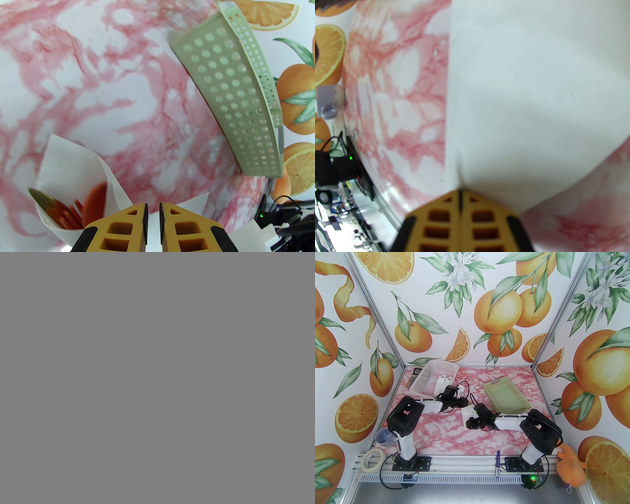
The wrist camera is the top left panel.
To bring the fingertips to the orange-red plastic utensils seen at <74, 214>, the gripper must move 1.9 in left, 0.4 in down and 0.2 in back.
